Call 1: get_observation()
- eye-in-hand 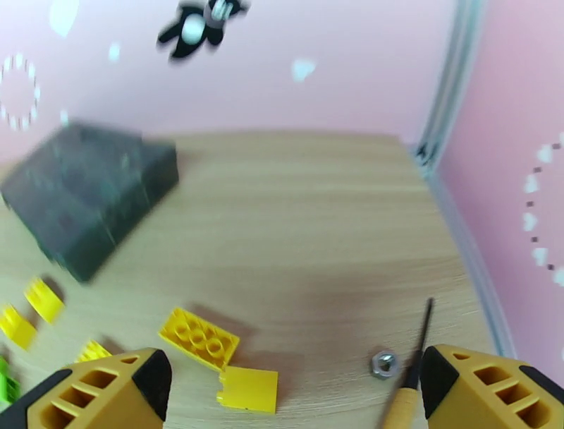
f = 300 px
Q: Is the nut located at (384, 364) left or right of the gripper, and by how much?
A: Roughly 7.8 cm to the right for the nut located at (384, 364).
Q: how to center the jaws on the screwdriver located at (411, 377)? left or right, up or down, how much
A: Needs 9.9 cm to the right and 12.6 cm down to point at the screwdriver located at (411, 377).
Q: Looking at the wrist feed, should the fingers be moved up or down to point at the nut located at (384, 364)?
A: Down from the camera's view.
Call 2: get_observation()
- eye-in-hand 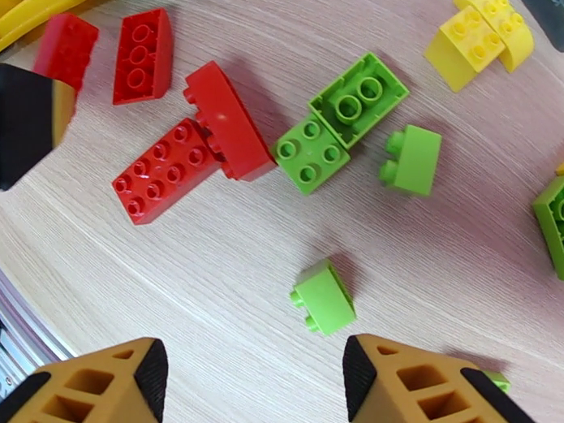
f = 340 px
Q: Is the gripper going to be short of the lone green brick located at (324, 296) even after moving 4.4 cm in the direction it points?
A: Yes.
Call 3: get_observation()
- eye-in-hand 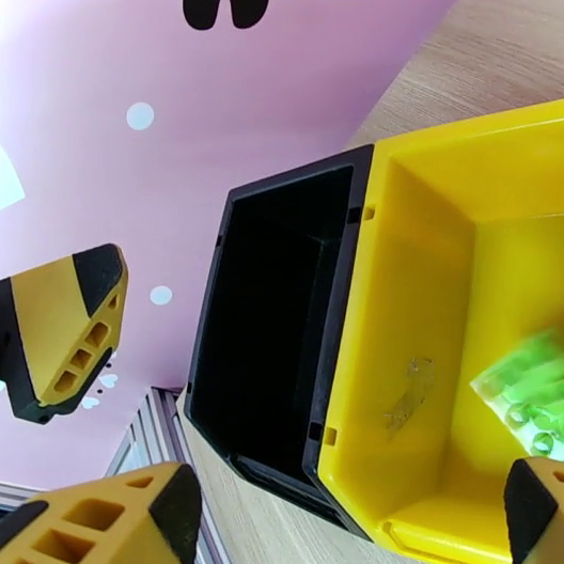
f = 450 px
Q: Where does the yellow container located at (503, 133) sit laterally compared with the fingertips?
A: My estimate is 5.4 cm to the right.
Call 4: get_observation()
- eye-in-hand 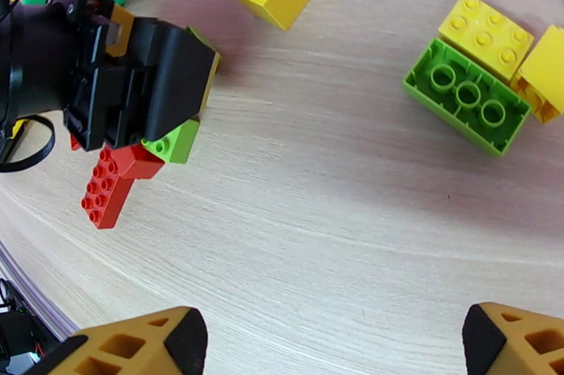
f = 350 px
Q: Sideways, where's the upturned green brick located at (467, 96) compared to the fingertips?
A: 7.0 cm to the right, approximately.
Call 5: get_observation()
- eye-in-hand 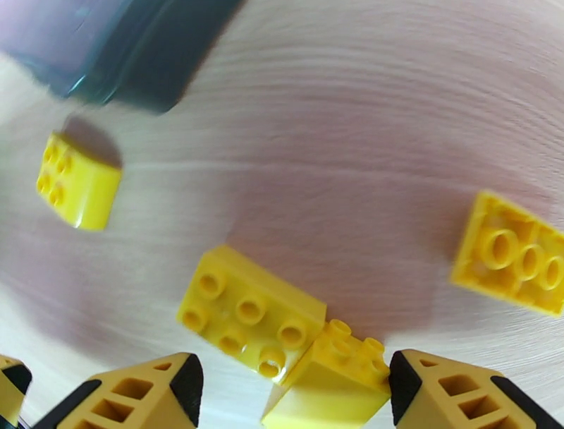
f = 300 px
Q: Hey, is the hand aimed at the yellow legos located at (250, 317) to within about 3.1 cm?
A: Yes.
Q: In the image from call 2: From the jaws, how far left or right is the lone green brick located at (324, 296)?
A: Estimate: 3.4 cm to the right.
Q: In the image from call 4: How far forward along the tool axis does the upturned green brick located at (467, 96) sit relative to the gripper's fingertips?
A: About 11.0 cm along the axis.
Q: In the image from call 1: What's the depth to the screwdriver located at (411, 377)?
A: Estimated at 20.7 cm.
